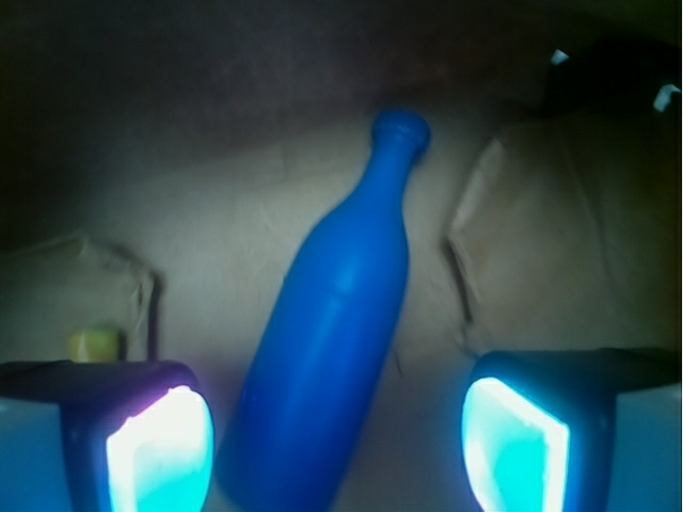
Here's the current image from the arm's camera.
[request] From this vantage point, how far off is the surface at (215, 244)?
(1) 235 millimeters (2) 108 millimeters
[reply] 2
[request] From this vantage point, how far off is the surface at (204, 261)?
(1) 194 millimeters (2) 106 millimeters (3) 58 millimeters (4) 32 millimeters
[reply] 2
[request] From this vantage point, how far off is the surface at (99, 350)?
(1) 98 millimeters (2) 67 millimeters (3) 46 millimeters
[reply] 1
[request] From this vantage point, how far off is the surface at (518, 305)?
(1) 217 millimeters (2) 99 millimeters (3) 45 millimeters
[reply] 2
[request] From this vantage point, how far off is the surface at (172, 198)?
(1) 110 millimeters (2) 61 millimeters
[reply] 1
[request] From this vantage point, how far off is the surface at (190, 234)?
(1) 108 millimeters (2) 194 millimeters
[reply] 1
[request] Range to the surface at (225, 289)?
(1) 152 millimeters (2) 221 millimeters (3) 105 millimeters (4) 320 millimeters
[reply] 3
